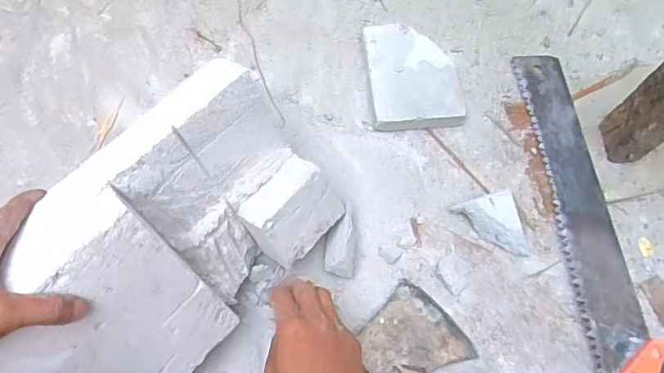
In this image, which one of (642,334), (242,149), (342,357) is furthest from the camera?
(642,334)

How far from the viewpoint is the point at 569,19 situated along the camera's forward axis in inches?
31.08

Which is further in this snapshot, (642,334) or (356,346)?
(642,334)

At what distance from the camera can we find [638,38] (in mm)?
782

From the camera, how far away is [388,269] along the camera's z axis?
0.628 metres

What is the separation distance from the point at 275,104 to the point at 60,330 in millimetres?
391

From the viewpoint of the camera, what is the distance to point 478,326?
0.608m

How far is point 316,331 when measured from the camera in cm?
47.9

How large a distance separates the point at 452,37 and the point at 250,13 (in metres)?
0.293

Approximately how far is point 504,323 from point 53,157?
582 mm

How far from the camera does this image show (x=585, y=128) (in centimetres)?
71.3

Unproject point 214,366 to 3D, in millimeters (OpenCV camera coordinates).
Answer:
(-127, 195, 576)

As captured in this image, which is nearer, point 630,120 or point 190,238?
point 190,238

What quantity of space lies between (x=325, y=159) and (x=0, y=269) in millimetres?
380

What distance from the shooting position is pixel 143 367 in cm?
48.8

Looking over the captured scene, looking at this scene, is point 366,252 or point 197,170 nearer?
point 197,170

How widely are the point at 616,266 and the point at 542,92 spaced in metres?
0.246

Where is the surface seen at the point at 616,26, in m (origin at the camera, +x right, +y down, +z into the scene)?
(0.421, -0.237, 0.789)

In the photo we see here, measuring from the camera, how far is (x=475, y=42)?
0.764 metres

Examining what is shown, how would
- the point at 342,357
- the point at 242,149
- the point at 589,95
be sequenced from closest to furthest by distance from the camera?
the point at 342,357, the point at 242,149, the point at 589,95

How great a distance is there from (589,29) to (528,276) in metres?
0.397

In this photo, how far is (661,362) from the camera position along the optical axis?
1.891ft

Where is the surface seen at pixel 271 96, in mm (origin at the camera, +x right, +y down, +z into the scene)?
(-82, -121, 715)
